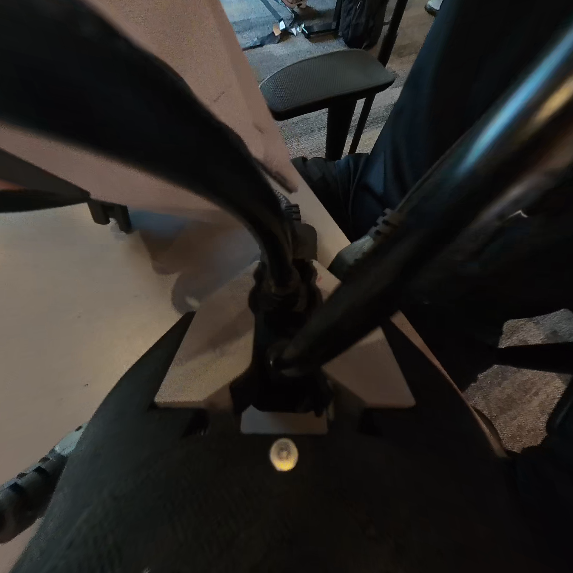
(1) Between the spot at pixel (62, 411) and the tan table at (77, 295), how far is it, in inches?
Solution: 2.8 inches
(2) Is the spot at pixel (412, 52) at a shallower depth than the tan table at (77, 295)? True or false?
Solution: false
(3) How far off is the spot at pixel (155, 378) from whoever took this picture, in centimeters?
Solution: 6.9 centimeters
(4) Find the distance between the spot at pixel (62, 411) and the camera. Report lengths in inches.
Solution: 5.4 inches
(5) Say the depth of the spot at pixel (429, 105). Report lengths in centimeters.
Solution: 24.5 centimeters
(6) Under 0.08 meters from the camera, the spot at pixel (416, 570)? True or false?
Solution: true
